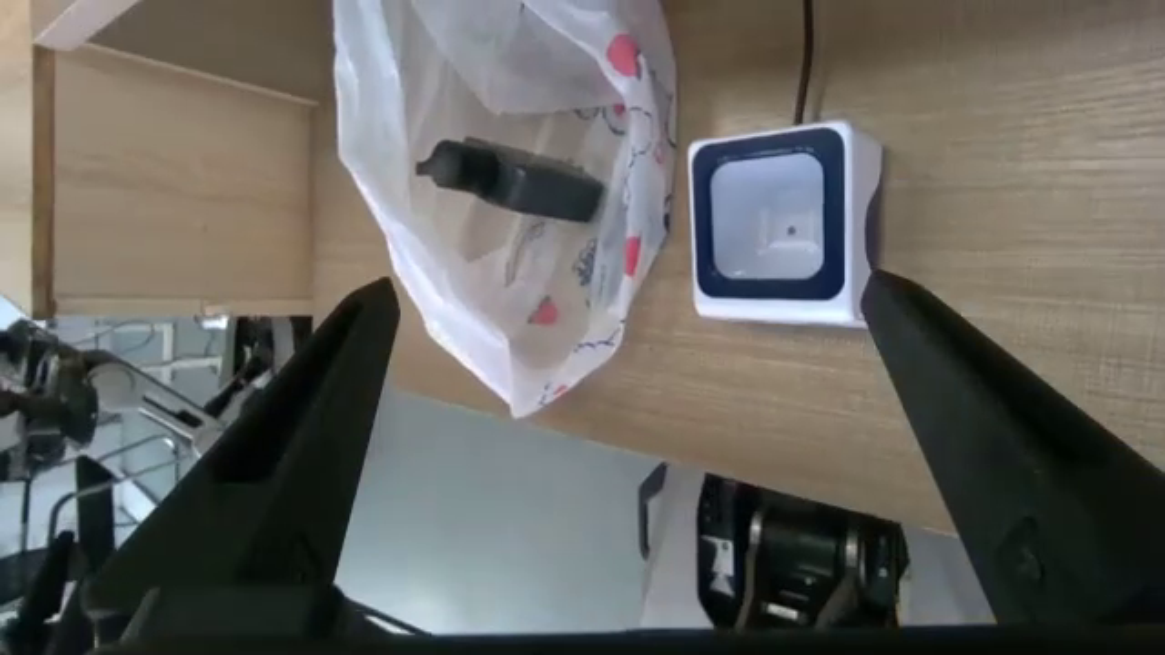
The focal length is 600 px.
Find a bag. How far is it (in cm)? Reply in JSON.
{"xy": [539, 75], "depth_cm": 48.3}
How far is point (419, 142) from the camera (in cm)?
44.9
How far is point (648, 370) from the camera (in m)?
0.443
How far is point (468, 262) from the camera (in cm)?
55.0
